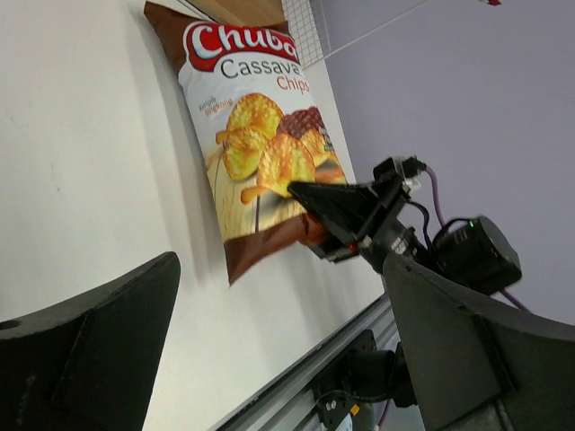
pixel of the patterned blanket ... no patterned blanket in this image
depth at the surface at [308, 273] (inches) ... 19
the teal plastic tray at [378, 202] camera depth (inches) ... not found
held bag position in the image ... [261, 153]
